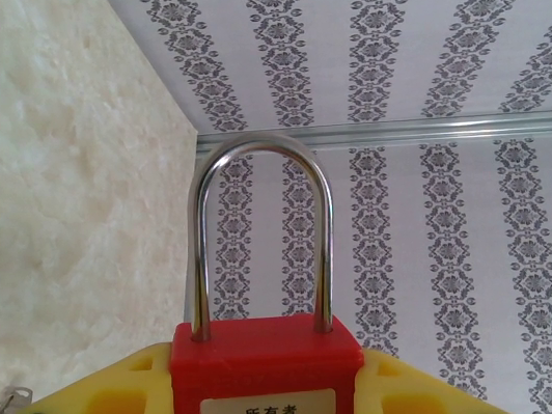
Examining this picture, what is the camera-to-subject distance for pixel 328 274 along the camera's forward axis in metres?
0.088

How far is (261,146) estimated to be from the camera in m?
0.080

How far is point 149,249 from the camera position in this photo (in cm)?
59.8

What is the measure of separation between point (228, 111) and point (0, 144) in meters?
0.488

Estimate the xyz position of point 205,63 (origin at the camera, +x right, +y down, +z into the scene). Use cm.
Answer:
(-11.1, -22.7, 65.1)

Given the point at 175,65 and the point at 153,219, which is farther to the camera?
the point at 175,65

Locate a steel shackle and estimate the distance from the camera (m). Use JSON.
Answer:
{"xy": [321, 230], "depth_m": 0.087}

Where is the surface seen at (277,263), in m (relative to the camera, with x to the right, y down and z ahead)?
(0.003, 0.108, 0.788)

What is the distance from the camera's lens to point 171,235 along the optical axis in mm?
683

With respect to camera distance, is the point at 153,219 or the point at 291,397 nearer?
the point at 291,397

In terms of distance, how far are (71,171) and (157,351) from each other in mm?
391

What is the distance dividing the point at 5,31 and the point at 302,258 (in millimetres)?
579

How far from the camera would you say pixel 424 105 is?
0.760 meters

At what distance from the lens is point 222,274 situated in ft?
2.608

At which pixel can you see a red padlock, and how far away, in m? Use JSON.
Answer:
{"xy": [265, 359], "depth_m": 0.078}

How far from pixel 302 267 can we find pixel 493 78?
0.455 meters

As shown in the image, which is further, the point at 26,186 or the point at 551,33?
the point at 551,33

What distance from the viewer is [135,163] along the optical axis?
566mm

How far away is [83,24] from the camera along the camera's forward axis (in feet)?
1.500
